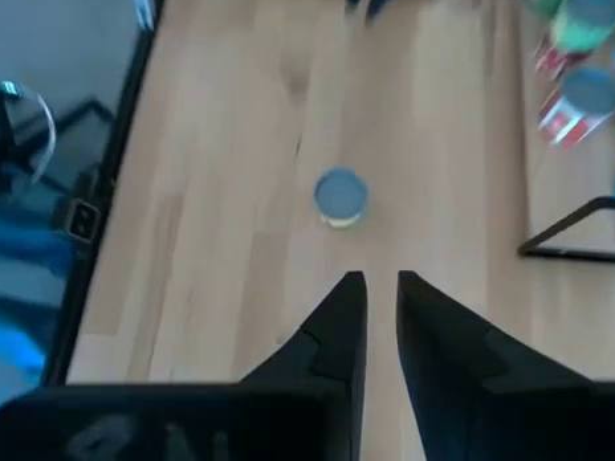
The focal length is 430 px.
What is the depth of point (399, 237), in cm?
52.2
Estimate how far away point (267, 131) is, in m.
0.575
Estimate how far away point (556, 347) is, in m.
0.474
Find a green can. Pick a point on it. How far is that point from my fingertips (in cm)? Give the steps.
Where the fingertips would meet: pixel (374, 292), depth ≈ 10.9 cm
Green can: pixel (586, 21), depth ≈ 45.8 cm
Forward = object depth - fingertip depth = 45.8 - 10.9 = 34.9 cm
Right of the fingertips ≈ 26.3 cm
Down from the fingertips ≈ -23.2 cm
Straight-line distance = √(forward² + right² + down²) = √(34.9² + 26.3² + (-23.2)²) = 49.5 cm
